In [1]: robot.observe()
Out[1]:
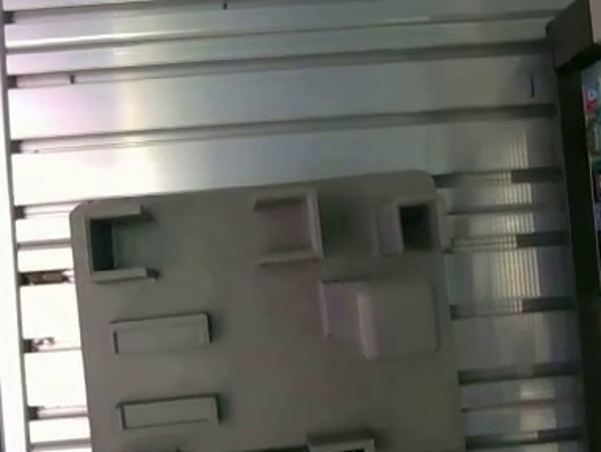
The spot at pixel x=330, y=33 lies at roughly 0.390 m from the camera.
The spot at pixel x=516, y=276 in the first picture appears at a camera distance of 0.390 m.
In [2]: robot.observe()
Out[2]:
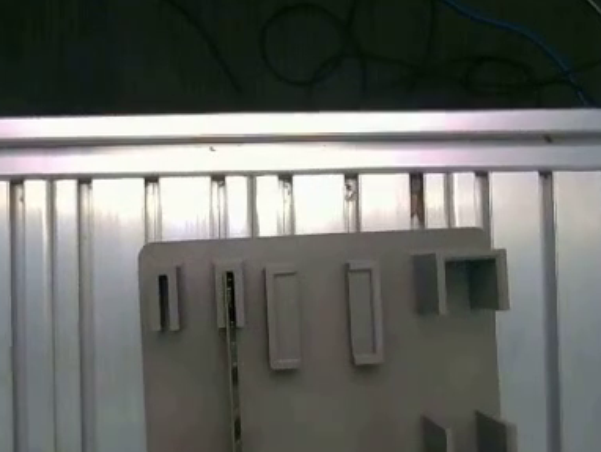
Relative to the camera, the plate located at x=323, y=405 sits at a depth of 0.359 m.
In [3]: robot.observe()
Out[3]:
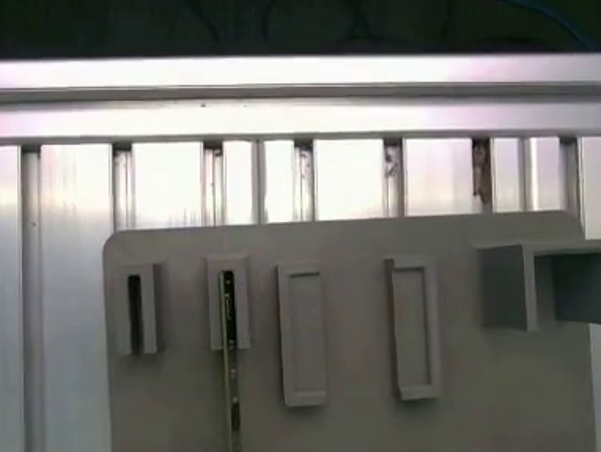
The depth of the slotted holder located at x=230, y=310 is 0.243 m.
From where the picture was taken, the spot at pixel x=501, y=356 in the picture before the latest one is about 0.382 m away.
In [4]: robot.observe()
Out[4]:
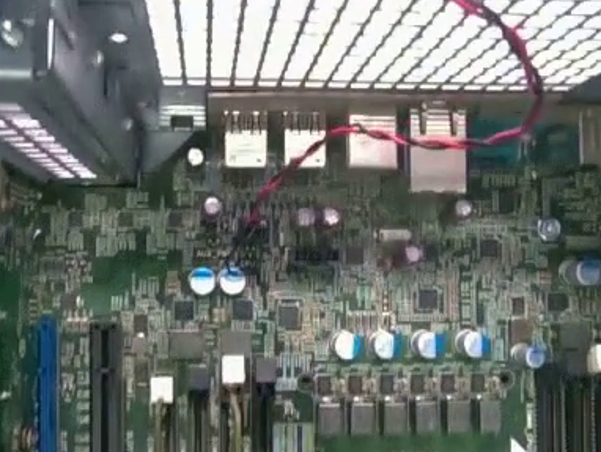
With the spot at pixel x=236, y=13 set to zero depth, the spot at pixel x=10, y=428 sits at 0.031 m.
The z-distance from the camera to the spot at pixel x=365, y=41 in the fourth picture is 0.138 m.
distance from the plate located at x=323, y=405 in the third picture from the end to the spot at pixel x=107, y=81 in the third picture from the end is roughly 0.987 m
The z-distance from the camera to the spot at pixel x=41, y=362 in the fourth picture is 0.179 m.
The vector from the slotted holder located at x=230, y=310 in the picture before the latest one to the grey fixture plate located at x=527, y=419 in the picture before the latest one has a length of 0.137 m.
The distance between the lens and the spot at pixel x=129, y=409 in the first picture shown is 0.340 m.
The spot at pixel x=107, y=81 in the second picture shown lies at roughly 1.183 m from the camera.
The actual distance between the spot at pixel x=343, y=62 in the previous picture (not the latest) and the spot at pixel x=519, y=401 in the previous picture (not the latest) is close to 0.166 m.
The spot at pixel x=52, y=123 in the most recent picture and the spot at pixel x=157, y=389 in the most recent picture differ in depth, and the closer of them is the spot at pixel x=52, y=123 in the most recent picture.
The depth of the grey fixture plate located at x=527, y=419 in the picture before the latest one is 0.272 m.
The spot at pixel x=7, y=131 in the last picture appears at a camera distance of 0.122 m.
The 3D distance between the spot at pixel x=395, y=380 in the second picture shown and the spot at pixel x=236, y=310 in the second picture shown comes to 0.104 m.
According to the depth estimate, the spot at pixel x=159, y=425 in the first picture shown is 0.340 m from the camera.
